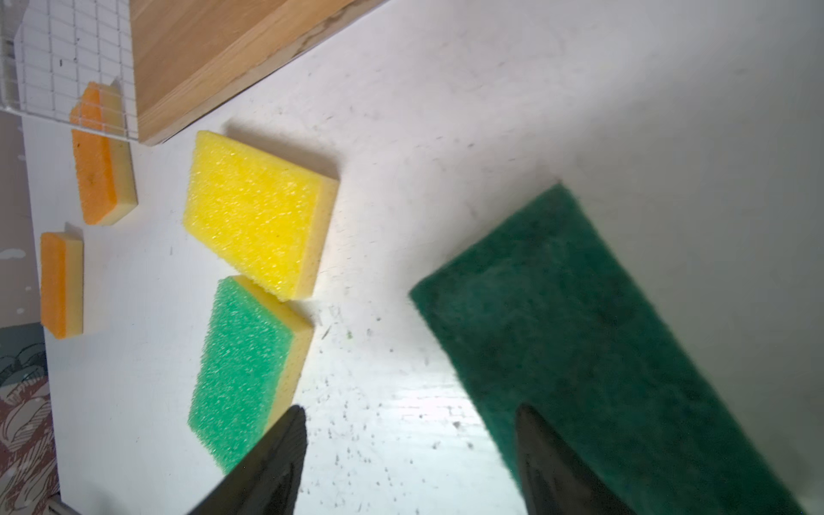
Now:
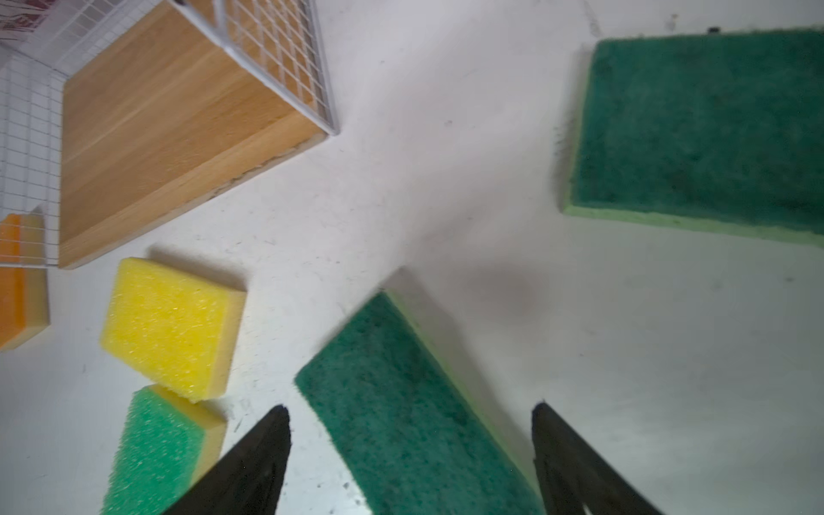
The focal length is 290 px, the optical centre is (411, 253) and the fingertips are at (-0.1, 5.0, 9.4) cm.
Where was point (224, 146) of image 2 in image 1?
out of view
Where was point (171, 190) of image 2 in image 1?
[250, 41]
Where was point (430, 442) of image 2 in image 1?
[623, 411]
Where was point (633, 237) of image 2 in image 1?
out of view
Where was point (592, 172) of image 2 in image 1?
out of view
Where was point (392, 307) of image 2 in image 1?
[579, 209]
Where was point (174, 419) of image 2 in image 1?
[260, 315]
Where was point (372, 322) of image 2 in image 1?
[544, 227]
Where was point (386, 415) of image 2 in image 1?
[552, 359]
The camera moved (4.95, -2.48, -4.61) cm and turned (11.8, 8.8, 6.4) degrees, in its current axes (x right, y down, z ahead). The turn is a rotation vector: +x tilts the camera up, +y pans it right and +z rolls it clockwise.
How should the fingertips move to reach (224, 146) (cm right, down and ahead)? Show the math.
In image 1: out of view, so can't triangulate
Depth by eye: about 20.6 cm
Right of the camera: about -13.3 cm
Down from the camera: about -7.1 cm
Offset = (right, down, depth) - fingertips = (-13.3, -7.1, 20.6) - (-0.1, 5.0, 9.4) = (-13.2, -12.1, 11.2) cm
Is that point where the fingertips would close? no
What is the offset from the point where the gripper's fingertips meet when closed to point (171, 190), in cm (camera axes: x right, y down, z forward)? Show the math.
In image 1: (250, 41)
Lens distortion: small, but non-square pixels can throw off triangulation
Depth by eye: about 22.1 cm
Right of the camera: about -18.4 cm
Down from the camera: about -4.5 cm
Offset = (right, down, depth) - fingertips = (-18.4, -4.5, 22.1) - (-0.1, 5.0, 9.4) = (-18.3, -9.5, 12.7) cm
Is that point where the fingertips would close? no
